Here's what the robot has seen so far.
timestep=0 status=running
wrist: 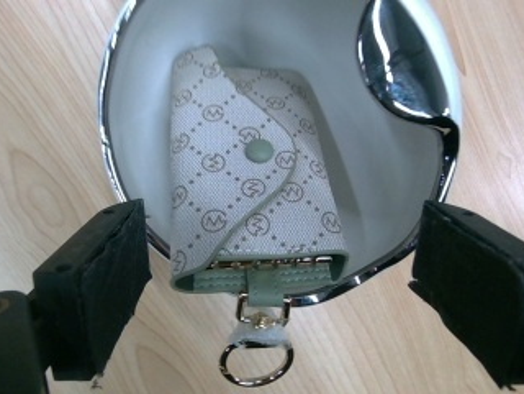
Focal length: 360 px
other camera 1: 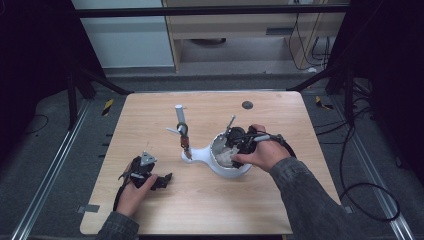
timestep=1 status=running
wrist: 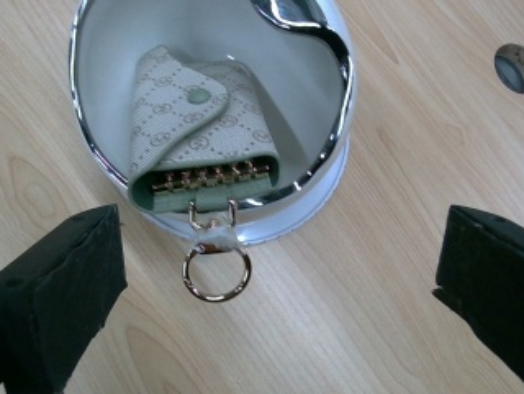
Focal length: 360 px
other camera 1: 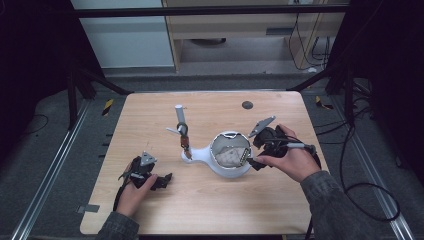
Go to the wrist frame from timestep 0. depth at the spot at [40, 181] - 183 millimetres.
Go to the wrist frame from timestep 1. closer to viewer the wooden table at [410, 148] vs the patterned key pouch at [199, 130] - The patterned key pouch.
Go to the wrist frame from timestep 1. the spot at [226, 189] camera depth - 145 millimetres.
